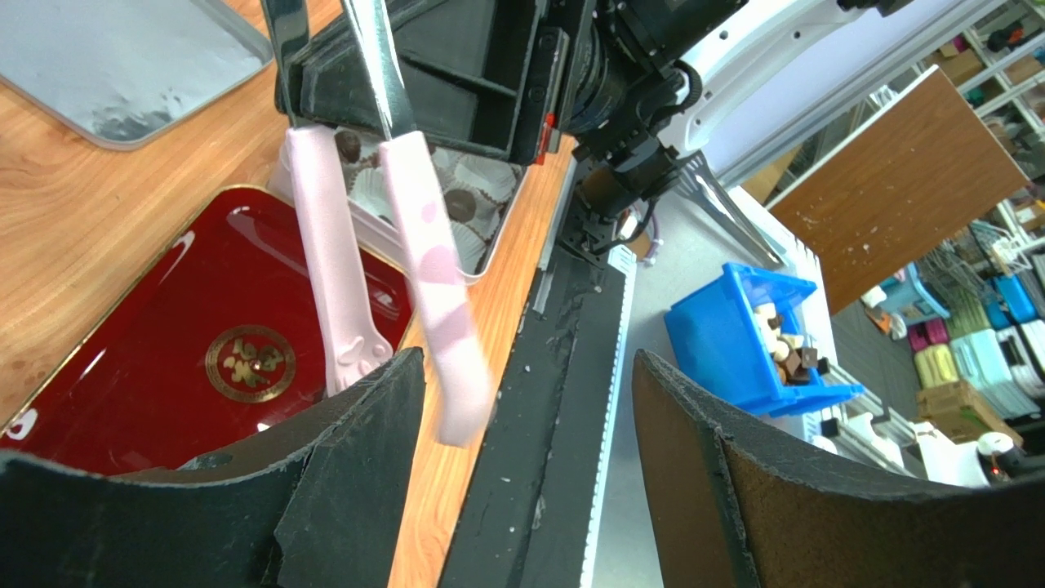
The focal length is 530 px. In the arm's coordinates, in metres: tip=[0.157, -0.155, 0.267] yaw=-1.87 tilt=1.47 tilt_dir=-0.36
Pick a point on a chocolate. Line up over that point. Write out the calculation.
Chocolate: at (461, 204)
Spot straight below the gripper: (300, 515)
Offset right in the image ≈ 0.075 m
Offset up in the image ≈ 0.283 m
Image right, in the arm's axes = (cos(yaw), sin(yaw)) = (cos(-1.87), sin(-1.87)) = (-0.295, -0.956)
Image up, in the arm's axes = (-sin(yaw), cos(yaw)) = (0.956, -0.295)
Move = offset right · image right + offset up · image up = 0.075 · (-0.295, -0.956) + 0.283 · (0.956, -0.295) = (0.248, -0.155) m
Goal = tip + move = (0.157, -0.155) + (0.248, -0.155) = (0.405, -0.310) m
Distance to move = √(0.248² + (-0.155)²) = 0.292 m
Lined up already (within 0.02 m)? 0.292 ≥ 0.02, so no
